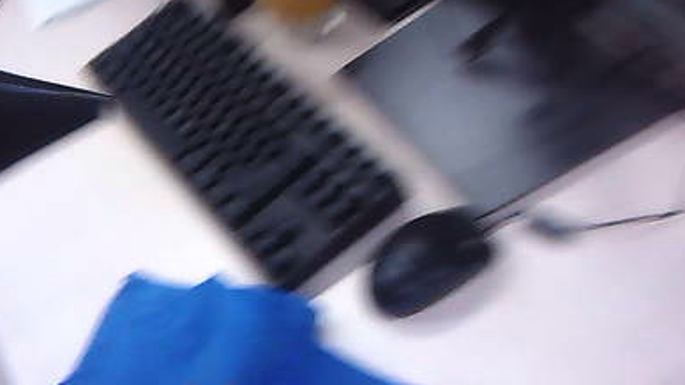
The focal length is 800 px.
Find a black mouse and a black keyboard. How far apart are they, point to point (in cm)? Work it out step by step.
Black mouse: at (435, 251), depth ~ 60.1 cm
Black keyboard: at (285, 177), depth ~ 67.3 cm
Offset across the image ~ 12.1 cm
Depth offset = 67.3 - 60.1 = 7.2 cm
Straight-line distance = sqrt(offset across the image**2 + depth offset**2) = sqrt(12.1**2 + 7.2**2) = 14.1 cm
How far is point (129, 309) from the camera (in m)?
0.646
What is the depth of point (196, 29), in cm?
82.6
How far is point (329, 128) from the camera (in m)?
0.693
